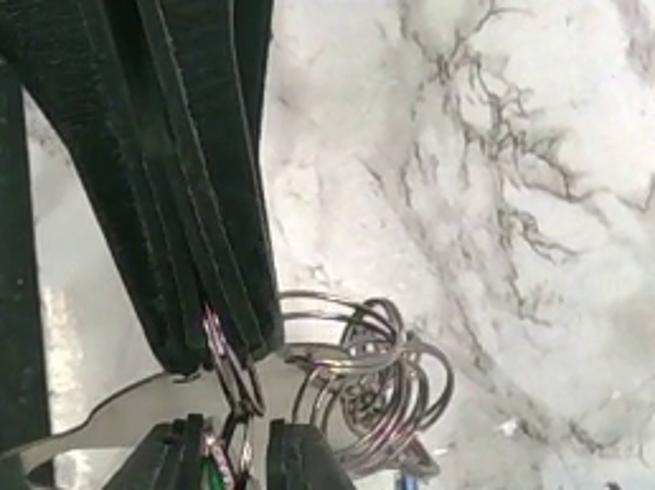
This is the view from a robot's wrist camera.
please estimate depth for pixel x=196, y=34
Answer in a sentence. The picture puts pixel x=196, y=34 at a depth of 10.9 cm.
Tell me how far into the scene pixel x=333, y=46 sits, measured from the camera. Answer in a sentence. The distance from the camera to pixel x=333, y=46 comes out to 44.4 cm.
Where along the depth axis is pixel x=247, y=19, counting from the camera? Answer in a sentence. The z-distance from the camera to pixel x=247, y=19 is 13.2 cm.
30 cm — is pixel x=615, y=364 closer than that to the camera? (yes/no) no
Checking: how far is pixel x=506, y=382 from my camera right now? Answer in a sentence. Pixel x=506, y=382 sits 38.8 cm from the camera.
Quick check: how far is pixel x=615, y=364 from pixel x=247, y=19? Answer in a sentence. As the crow flies, pixel x=615, y=364 to pixel x=247, y=19 is 29.6 cm.
